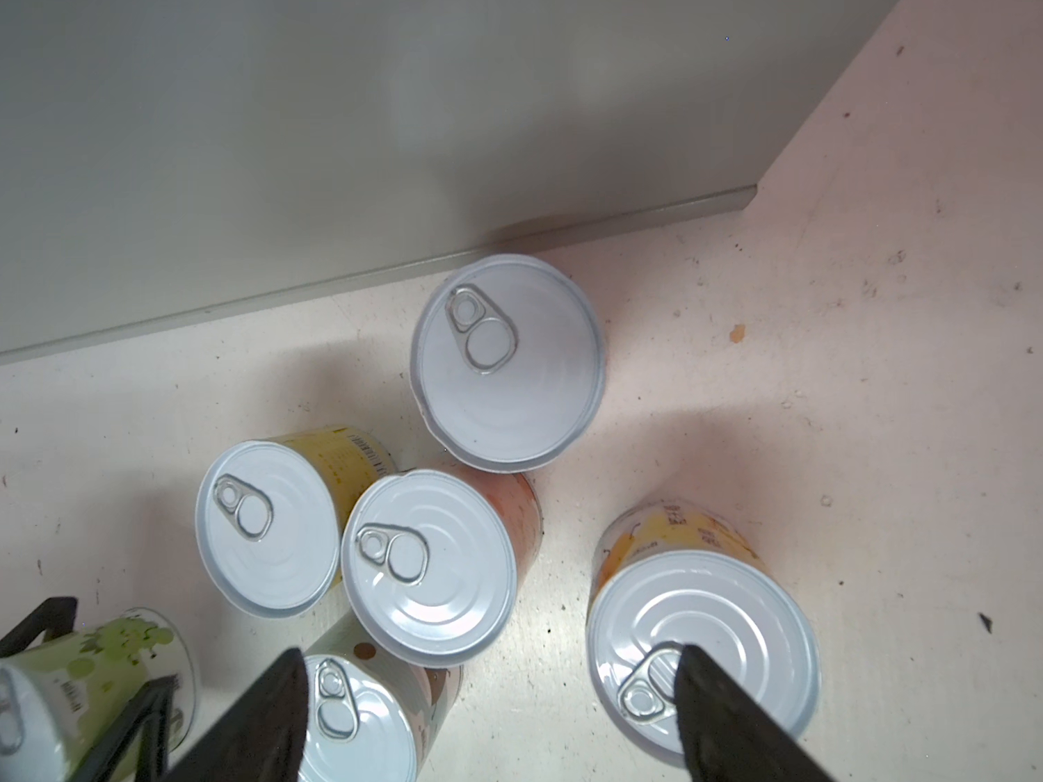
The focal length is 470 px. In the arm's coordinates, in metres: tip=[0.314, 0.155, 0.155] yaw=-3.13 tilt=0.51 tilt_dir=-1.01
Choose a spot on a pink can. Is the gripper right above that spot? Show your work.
Pink can: at (507, 359)
Spot straight below the gripper: (560, 506)
Offset right in the picture ≈ -0.011 m
Offset up in the picture ≈ 0.064 m
Picture right, in the arm's axes = (cos(yaw), sin(yaw)) = (cos(-3.13), sin(-3.13)) = (-1.000, -0.012)
Picture up, in the arm's axes = (-sin(yaw), cos(yaw)) = (0.012, -1.000)
Move = offset right · picture right + offset up · picture up = -0.011 · (-1.000, -0.012) + 0.064 · (0.012, -1.000) = (0.012, -0.064) m
Goal = tip + move = (0.314, 0.155) + (0.012, -0.064) = (0.326, 0.091) m
Distance to move = √(0.012² + (-0.064)²) = 0.065 m
Lined up (within 0.02 m)? 0.065 ≥ 0.02, so no
